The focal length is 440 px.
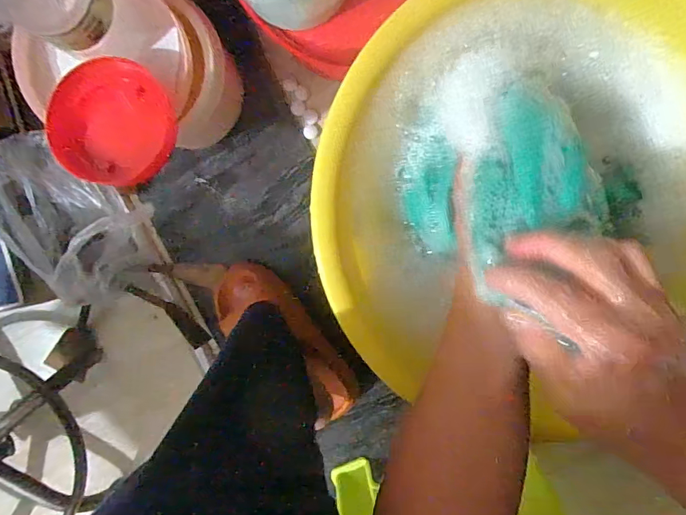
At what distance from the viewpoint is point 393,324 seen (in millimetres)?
344

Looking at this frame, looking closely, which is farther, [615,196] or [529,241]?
[615,196]

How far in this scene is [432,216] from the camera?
1.157ft

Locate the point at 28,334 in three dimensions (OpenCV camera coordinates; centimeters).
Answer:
(-48.2, 11.8, 68.0)

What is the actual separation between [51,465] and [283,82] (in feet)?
2.329

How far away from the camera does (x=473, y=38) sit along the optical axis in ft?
1.015

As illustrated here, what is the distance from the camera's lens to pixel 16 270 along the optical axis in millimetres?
552

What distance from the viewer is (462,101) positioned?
30.9cm

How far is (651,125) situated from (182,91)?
0.423 metres

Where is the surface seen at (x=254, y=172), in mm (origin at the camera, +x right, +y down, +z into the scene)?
(-128, -123, 641)

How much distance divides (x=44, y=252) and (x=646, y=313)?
586 millimetres

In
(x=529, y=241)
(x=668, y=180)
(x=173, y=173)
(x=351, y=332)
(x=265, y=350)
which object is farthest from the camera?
(x=173, y=173)

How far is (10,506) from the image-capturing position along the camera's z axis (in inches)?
28.24

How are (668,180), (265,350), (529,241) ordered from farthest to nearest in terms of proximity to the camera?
(265,350), (668,180), (529,241)

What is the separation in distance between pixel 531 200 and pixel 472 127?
2.78 inches

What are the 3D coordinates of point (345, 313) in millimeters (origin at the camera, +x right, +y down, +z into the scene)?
(1, 41, 320)

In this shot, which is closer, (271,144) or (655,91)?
(655,91)

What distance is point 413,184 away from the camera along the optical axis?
35.5cm

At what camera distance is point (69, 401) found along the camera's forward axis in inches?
24.57

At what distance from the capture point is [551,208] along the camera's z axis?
0.268 meters

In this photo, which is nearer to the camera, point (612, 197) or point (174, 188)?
point (612, 197)

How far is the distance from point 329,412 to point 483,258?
1.134 feet

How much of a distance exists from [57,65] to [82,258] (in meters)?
0.212
